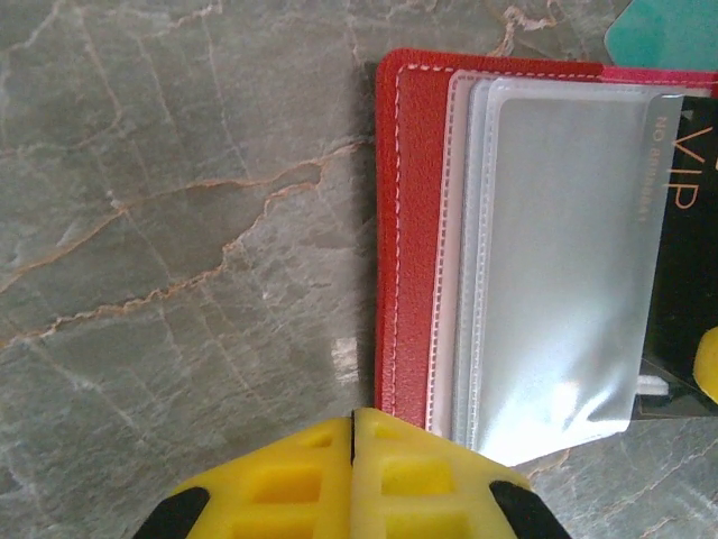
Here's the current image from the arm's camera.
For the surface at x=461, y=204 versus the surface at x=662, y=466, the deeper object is the surface at x=662, y=466.
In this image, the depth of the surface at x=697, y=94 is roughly 4.2 inches.
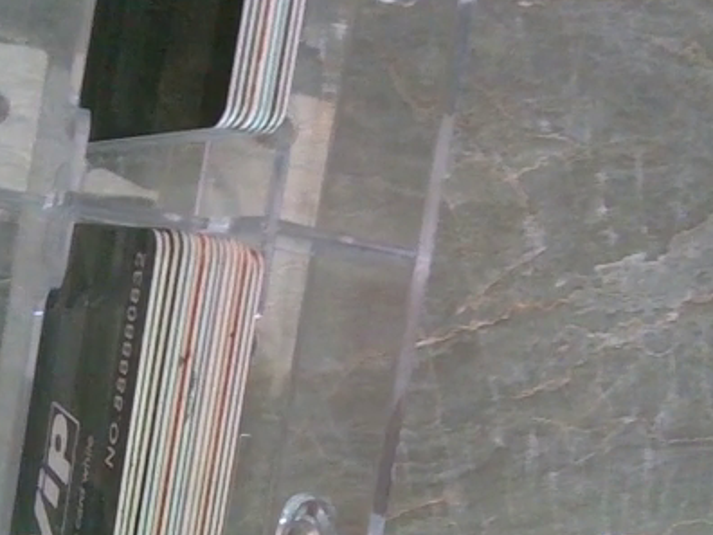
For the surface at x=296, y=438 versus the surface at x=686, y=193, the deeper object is the surface at x=686, y=193.
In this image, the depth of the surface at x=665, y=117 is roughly 9.3 inches.
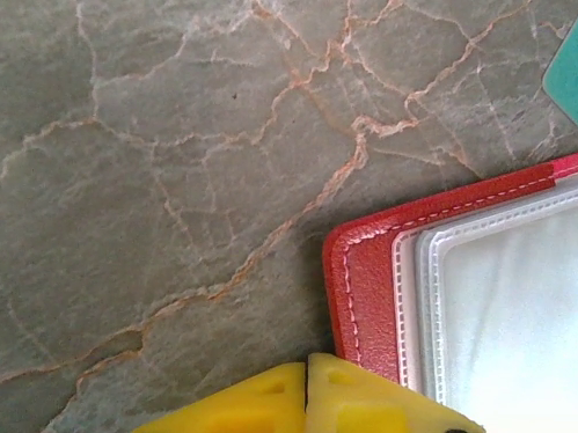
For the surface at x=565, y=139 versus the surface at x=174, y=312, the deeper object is the surface at x=565, y=139.
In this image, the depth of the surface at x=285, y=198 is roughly 3.3 inches.
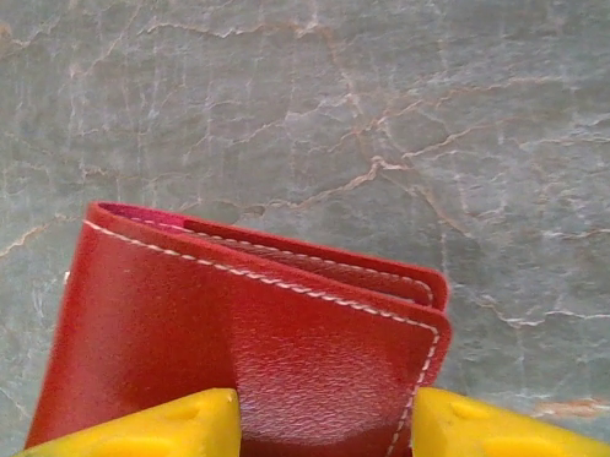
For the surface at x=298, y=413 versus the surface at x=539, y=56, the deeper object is the surface at x=539, y=56.
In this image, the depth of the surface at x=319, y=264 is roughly 4.4 inches.
